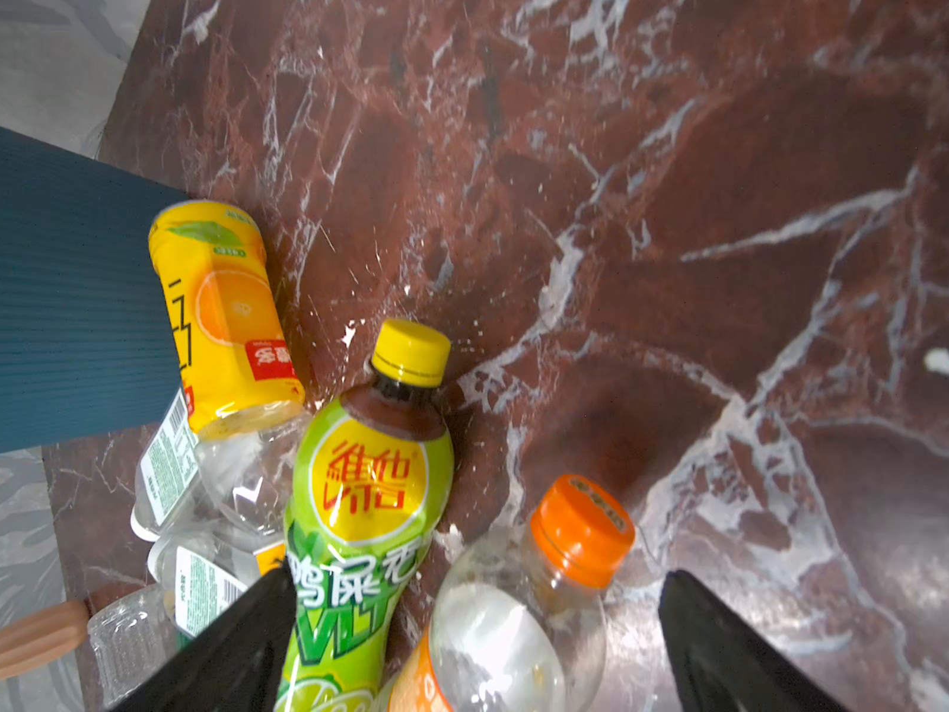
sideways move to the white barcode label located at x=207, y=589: 172 millimeters left
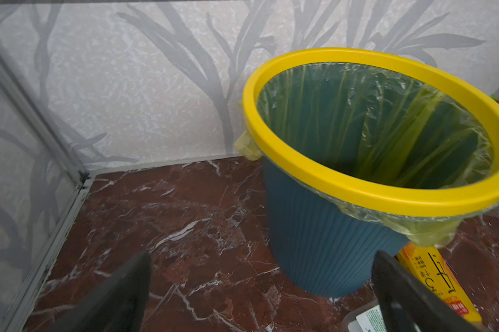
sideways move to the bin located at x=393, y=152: 217 millimeters right
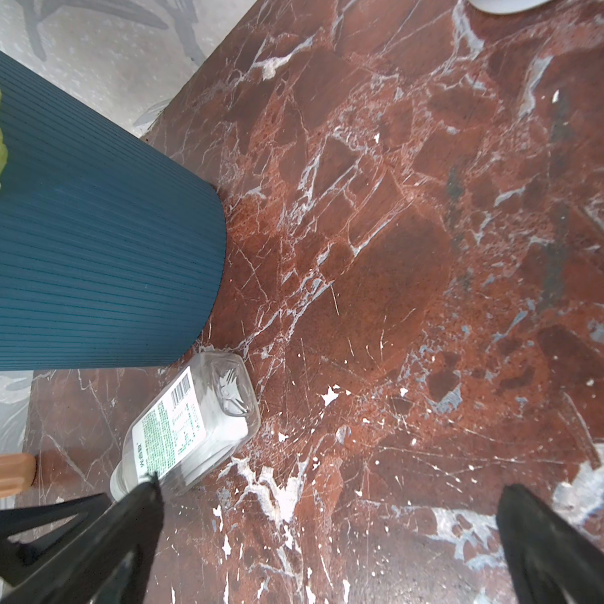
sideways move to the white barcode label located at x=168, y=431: 115 millimeters left
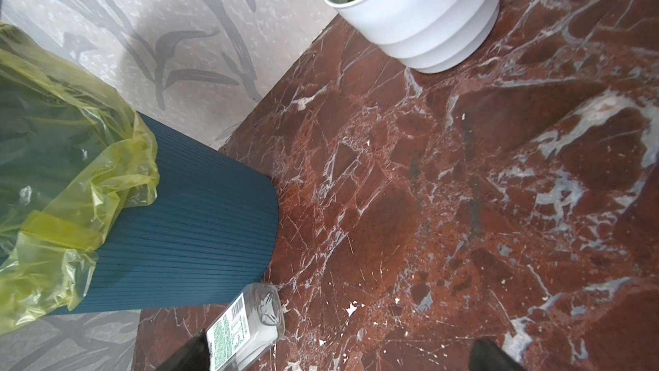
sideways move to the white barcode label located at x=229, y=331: 126 millimeters left
